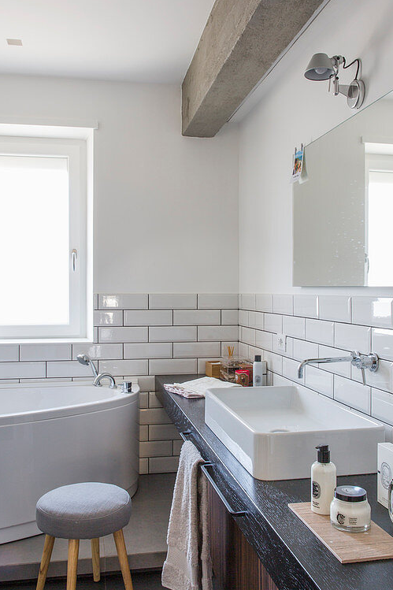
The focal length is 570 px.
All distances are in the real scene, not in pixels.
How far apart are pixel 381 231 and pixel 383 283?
172mm

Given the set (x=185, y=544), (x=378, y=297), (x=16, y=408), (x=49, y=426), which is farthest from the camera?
(x=16, y=408)

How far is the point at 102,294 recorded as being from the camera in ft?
12.1

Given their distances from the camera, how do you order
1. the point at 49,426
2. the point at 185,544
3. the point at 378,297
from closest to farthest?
the point at 378,297
the point at 185,544
the point at 49,426

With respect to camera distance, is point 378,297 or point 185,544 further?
point 185,544

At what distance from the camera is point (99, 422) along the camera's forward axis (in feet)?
10.1

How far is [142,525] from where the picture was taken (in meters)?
2.96

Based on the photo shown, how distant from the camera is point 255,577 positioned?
5.83 ft

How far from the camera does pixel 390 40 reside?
182 centimetres

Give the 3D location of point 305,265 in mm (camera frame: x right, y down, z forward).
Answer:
(484, -130, 2551)

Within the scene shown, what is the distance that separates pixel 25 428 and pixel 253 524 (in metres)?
1.70

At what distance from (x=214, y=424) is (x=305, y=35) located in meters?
1.68

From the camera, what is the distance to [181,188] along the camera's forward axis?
381 cm

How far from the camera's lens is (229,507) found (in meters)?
1.62

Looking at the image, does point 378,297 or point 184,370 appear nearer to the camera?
point 378,297

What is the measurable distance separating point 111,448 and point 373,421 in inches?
68.1

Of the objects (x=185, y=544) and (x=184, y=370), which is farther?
(x=184, y=370)

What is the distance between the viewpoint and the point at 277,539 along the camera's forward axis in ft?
4.25

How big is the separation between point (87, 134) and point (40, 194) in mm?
521

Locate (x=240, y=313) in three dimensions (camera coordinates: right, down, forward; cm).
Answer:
(29, 13, 382)

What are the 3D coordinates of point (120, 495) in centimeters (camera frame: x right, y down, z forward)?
(-33, 85, 246)

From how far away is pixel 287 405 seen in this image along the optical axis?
2469 millimetres

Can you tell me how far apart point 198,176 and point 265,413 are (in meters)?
1.94
